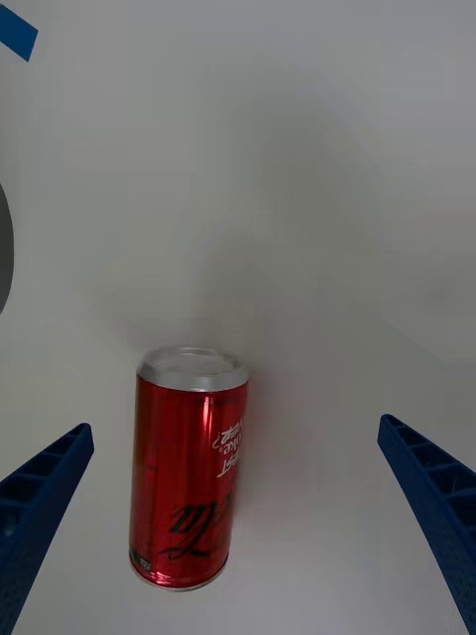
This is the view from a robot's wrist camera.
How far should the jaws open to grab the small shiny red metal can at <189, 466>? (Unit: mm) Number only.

49

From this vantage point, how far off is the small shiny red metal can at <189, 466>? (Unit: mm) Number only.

167

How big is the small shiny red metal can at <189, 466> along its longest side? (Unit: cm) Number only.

11.4

